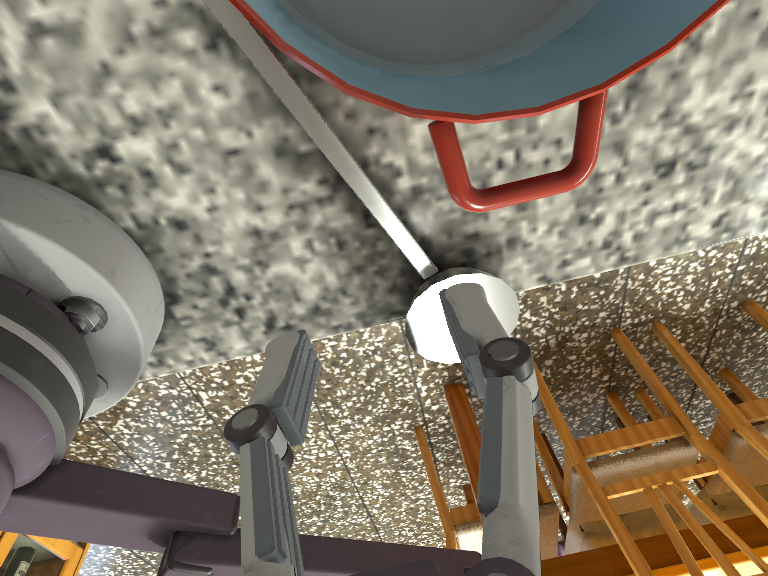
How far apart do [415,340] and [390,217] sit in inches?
3.75

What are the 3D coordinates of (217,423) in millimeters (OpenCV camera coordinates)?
(-653, 531, 1696)

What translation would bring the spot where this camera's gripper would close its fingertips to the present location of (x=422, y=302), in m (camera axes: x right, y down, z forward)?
(0.028, -0.010, 0.166)

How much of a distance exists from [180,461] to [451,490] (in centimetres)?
129.4

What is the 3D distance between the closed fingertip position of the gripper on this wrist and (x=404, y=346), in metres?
1.455

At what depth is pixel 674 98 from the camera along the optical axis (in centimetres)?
26.2

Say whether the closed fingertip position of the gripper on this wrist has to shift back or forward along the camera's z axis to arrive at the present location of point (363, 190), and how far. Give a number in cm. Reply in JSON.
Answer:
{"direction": "forward", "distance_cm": 12.9}

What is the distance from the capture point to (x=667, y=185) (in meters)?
0.297

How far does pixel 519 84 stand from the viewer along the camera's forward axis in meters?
0.169

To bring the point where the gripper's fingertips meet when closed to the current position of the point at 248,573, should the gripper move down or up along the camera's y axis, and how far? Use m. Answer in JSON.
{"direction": "down", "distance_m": 0.028}

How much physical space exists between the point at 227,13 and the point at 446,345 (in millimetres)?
240

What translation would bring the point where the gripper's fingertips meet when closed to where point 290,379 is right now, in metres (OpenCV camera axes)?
(-0.024, 0.005, -0.011)

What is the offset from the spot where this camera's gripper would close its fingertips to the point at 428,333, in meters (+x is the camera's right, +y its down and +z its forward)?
(0.034, 0.013, 0.184)

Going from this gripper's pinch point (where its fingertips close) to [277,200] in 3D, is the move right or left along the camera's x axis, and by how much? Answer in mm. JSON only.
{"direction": "left", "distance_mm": 65}

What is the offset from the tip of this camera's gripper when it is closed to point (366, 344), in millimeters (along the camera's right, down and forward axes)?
(-61, 182, 1412)

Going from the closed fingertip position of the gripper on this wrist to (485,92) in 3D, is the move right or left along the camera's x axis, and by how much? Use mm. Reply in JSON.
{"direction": "right", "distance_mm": 41}

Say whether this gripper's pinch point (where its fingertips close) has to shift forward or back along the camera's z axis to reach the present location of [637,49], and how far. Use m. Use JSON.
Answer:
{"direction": "forward", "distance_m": 0.019}

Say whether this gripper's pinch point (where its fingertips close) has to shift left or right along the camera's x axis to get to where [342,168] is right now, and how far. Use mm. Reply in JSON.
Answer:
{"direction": "left", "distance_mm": 22}

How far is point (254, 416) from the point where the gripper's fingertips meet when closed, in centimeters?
4.0

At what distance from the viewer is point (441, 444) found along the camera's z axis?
1.954 metres
